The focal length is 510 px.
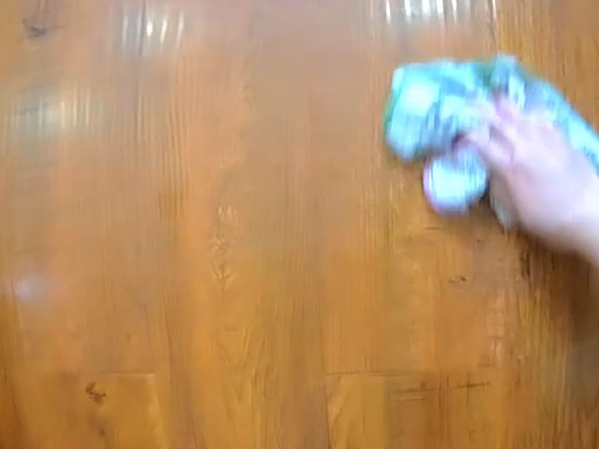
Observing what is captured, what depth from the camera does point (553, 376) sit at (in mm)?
431

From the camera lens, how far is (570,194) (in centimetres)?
36.1

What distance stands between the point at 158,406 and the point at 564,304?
40.8 centimetres

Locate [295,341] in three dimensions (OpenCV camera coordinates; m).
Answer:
(-0.005, 0.106, 0.458)

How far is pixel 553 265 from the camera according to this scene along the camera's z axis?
0.430 meters

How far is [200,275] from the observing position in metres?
0.468

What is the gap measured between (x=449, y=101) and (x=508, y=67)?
69mm

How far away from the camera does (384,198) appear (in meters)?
0.446

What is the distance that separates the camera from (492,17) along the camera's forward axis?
0.436 meters

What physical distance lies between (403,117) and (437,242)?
4.52 inches

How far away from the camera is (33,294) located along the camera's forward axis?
493 mm

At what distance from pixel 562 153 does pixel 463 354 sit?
0.202m

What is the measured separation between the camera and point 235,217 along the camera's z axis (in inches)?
18.17

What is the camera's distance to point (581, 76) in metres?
0.423

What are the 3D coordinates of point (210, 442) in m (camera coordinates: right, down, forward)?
(-0.094, 0.210, 0.469)

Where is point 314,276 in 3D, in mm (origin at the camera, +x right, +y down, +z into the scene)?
(13, 46, 455)
